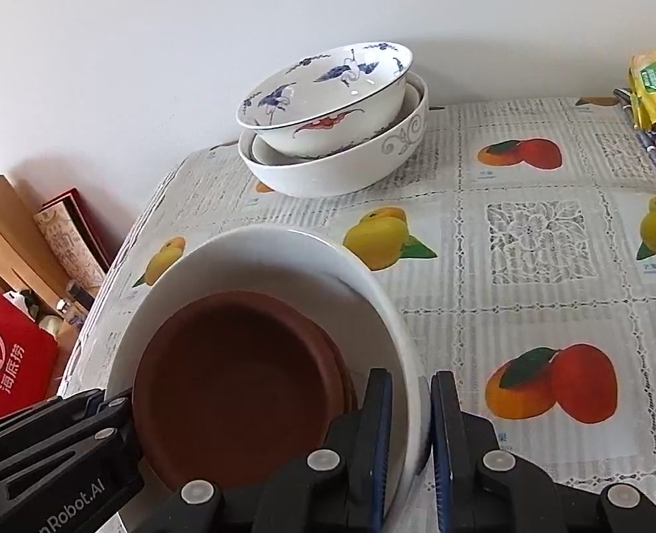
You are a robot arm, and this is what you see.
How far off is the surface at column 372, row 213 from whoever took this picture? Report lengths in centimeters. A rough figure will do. Around 35 centimeters.
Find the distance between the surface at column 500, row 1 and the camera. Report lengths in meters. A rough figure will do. Its depth is about 0.35 meters.
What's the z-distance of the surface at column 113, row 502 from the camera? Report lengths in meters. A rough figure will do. Close to 0.09 meters.
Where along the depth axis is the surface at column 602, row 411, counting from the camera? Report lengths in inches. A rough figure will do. It's about 7 inches away.
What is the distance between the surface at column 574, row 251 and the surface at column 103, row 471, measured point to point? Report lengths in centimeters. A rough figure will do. Roughly 31 centimeters.
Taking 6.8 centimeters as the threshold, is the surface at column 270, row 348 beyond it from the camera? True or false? true
